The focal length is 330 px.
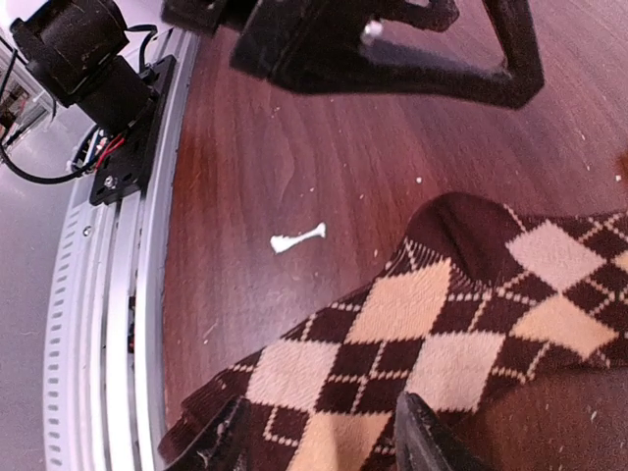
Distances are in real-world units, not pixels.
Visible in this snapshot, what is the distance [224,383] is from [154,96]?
0.273m

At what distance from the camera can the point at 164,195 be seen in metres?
0.232

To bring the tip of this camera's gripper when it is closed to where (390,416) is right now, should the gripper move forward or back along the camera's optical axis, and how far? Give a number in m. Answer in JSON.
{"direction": "forward", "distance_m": 0.030}

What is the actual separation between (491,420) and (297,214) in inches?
5.75

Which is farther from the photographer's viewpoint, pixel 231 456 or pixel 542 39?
pixel 542 39

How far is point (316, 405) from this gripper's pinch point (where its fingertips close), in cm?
4.5

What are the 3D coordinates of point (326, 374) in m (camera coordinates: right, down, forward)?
(0.003, 0.062, 0.137)

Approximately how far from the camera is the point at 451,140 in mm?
180

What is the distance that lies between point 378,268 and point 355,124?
3.88 inches

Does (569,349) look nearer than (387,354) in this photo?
Yes

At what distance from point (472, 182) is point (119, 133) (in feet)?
0.970

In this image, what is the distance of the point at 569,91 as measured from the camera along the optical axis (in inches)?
6.71

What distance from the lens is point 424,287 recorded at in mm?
141

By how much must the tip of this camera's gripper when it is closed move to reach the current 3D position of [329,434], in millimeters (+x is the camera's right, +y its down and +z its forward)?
(3, 31, 33)

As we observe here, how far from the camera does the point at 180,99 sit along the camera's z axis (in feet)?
0.940

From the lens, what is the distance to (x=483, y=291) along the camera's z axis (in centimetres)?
13.0

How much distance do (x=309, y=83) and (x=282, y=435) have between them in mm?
138

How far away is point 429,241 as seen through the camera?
14.5cm

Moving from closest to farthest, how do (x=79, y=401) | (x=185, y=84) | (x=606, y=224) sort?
(x=606, y=224) → (x=79, y=401) → (x=185, y=84)

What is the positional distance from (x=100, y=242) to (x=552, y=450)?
320mm

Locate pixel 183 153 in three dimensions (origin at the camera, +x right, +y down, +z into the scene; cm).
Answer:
(-10.8, -6.4, 24.7)

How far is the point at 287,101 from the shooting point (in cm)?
23.7

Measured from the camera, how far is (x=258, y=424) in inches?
5.29

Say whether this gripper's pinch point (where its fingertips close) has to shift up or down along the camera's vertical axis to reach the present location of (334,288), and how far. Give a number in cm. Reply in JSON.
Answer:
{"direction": "up", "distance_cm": 2.7}

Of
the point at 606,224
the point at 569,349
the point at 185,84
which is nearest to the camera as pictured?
the point at 569,349

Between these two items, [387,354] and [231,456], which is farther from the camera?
[387,354]

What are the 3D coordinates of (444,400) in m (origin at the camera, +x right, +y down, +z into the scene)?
(0.051, 0.068, 0.118)
